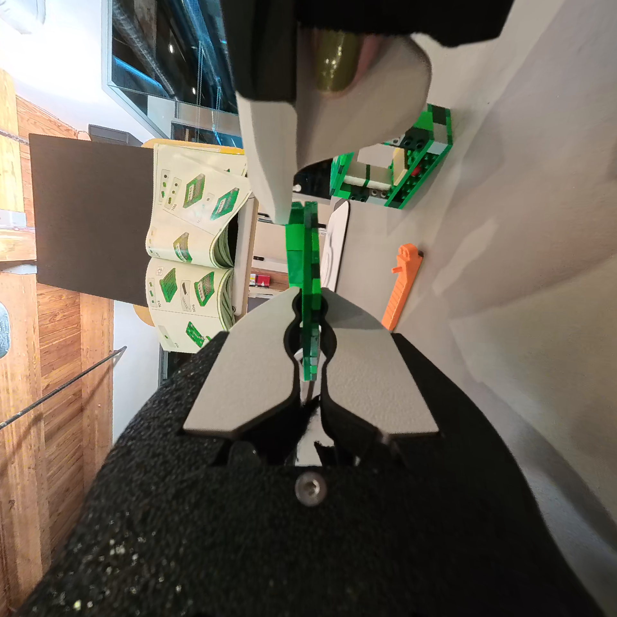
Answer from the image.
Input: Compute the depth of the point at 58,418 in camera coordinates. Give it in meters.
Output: 3.472
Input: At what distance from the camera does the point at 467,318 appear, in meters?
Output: 0.133
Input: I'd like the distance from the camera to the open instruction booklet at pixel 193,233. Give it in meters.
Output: 0.399
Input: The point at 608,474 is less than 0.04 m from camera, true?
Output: Nope
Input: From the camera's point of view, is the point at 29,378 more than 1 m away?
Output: Yep
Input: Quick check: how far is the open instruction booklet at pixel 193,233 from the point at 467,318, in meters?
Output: 0.390
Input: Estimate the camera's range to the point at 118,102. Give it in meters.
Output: 2.361
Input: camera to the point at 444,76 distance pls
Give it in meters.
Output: 0.186
